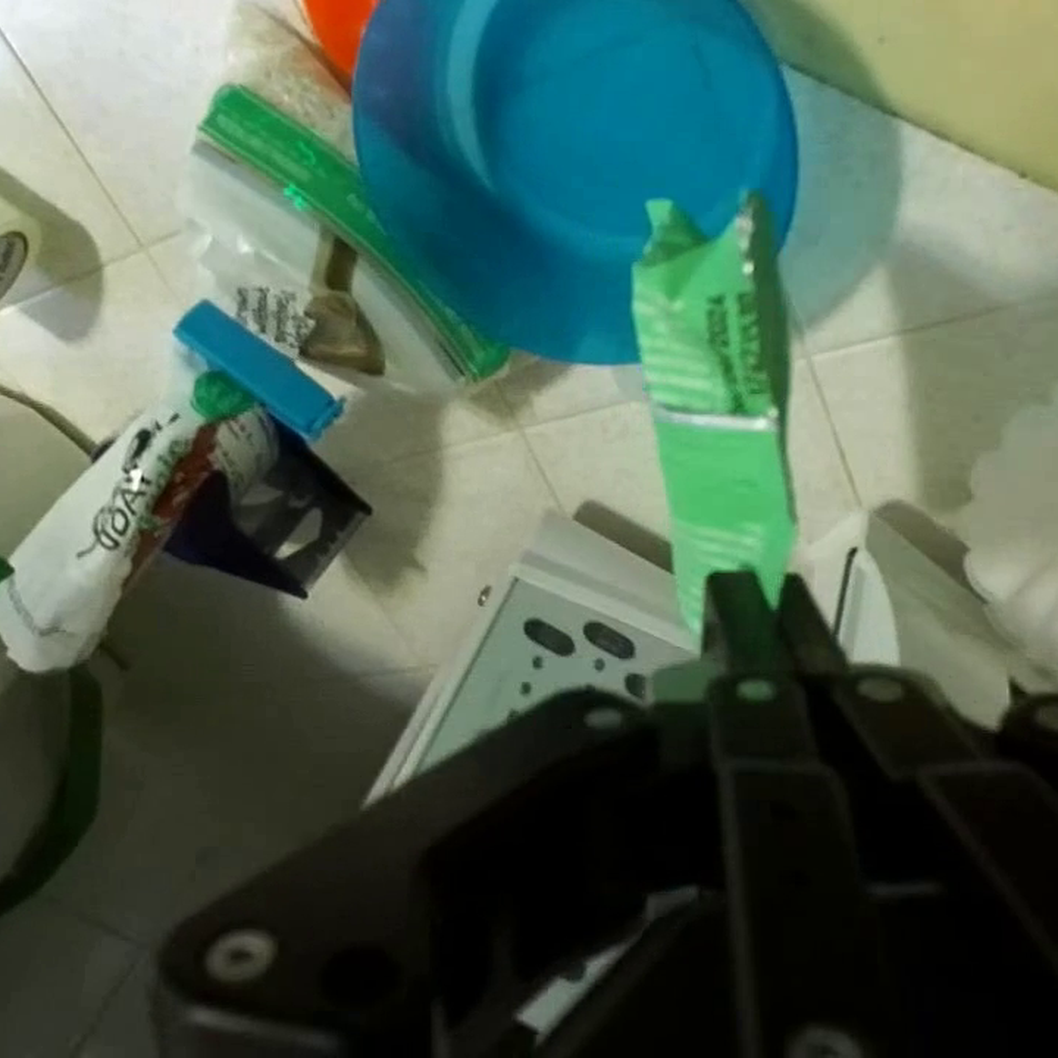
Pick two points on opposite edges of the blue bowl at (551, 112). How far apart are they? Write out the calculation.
Actual size ~ 12.1 cm
Opposite edges: (363, 182), (795, 182)
Size in the image = 795 - 363 = 432 px
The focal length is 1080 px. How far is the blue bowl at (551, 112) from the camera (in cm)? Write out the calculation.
Depth = focal length * actual size / size in the image = 1080 * 12.1 / 432 = 30.2 cm
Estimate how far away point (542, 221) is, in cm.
33.6
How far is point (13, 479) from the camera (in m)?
0.43
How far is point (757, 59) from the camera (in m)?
0.29
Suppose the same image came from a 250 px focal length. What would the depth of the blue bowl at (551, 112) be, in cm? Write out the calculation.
Depth = focal length * actual size / size in the image = 250 * 12.1 / 432 = 7.0 cm
